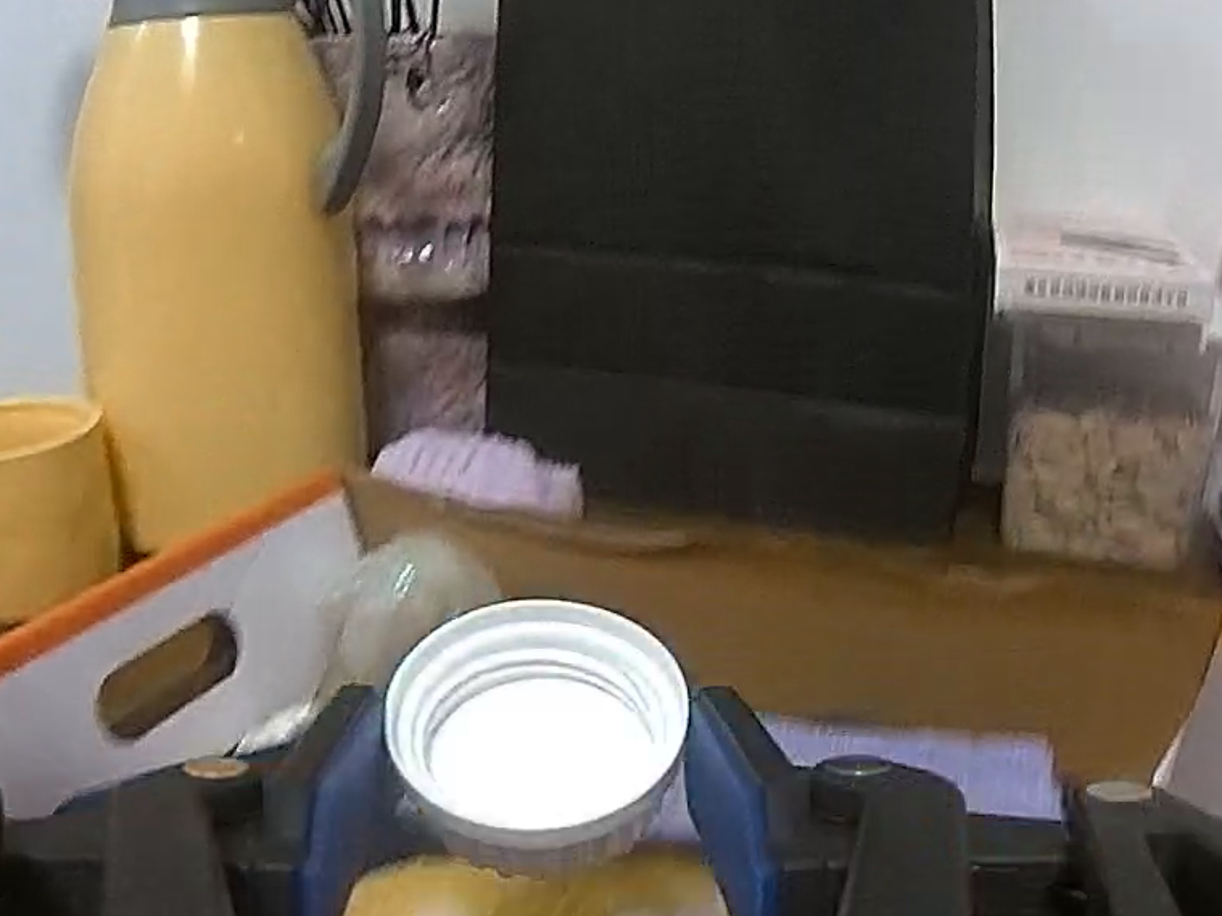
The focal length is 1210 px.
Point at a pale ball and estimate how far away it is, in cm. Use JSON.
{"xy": [416, 593], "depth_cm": 40.3}
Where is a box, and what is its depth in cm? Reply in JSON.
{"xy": [160, 617], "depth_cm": 36.4}
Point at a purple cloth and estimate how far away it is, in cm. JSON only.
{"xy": [1005, 778], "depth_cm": 25.3}
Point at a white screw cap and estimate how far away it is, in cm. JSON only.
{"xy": [536, 738], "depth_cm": 14.0}
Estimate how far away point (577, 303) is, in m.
0.620
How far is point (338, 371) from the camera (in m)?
0.566
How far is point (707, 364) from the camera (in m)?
0.592
